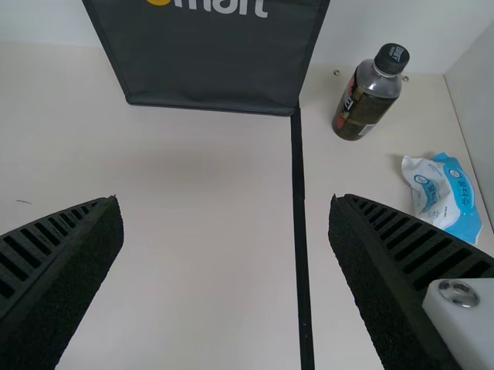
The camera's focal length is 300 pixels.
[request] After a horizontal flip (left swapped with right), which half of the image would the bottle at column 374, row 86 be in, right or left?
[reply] left
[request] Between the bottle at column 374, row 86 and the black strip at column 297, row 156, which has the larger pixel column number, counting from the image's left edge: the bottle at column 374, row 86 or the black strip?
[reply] the bottle
